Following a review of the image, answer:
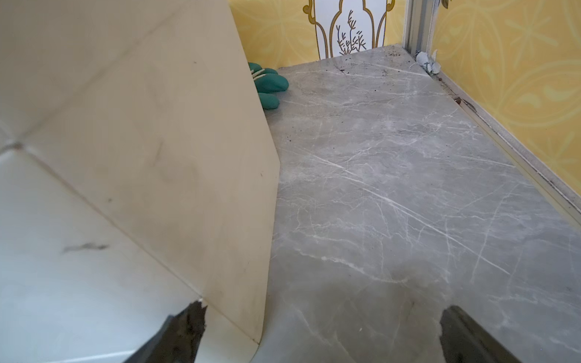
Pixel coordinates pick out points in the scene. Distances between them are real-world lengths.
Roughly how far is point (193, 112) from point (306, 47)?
0.379 m

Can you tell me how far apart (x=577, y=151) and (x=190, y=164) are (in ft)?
1.121

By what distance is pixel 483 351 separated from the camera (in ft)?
0.221

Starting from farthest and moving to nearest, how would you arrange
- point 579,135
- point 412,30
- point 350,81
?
point 412,30, point 350,81, point 579,135

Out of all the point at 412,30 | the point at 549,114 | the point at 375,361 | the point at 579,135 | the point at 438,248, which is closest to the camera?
the point at 375,361

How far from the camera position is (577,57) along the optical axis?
200 millimetres

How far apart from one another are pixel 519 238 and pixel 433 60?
344 millimetres

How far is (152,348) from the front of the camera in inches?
2.92

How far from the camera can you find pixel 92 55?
2.98 inches

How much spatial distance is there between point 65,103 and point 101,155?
0.046 ft

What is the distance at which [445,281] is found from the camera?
164 mm

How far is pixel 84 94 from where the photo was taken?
73mm

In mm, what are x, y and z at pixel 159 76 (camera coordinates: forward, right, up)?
(102, -50, 38)

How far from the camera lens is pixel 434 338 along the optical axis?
145 mm

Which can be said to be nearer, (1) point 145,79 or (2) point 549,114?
(1) point 145,79

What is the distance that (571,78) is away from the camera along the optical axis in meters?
0.207

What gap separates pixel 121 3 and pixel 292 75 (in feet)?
1.133

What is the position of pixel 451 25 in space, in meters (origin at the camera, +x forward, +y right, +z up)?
(0.356, 0.249, 0.224)

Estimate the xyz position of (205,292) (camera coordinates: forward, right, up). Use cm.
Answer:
(11.4, -3.6, -4.5)

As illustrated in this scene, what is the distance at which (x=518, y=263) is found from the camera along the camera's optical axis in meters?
0.160

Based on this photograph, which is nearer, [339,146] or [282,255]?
[282,255]

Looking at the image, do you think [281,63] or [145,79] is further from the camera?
[281,63]
